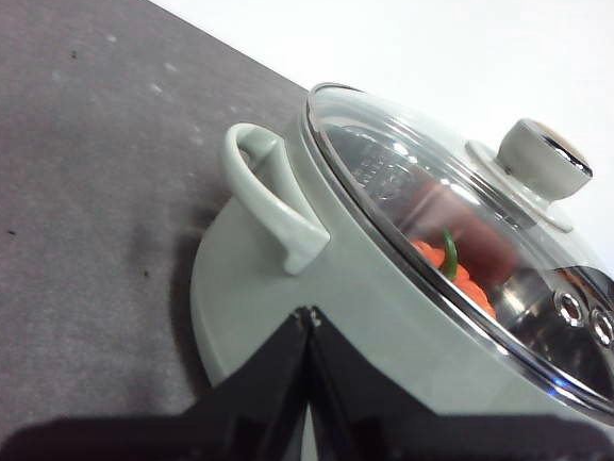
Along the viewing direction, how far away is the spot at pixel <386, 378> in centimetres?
About 9.1 centimetres
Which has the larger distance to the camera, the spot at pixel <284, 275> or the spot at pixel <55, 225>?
The spot at pixel <55, 225>
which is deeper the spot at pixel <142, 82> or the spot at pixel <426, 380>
The spot at pixel <142, 82>
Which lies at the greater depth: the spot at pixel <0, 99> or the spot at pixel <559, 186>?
The spot at pixel <0, 99>
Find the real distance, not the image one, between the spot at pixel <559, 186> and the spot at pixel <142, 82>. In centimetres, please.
About 39.5 centimetres
